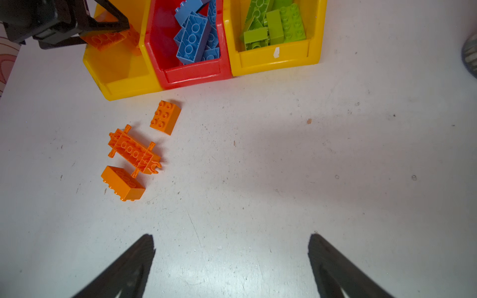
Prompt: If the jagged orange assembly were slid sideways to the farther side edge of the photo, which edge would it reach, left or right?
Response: right

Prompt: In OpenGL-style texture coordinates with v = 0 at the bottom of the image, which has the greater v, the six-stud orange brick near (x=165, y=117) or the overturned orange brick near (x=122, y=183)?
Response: the six-stud orange brick

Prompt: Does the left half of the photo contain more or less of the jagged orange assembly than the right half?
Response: more

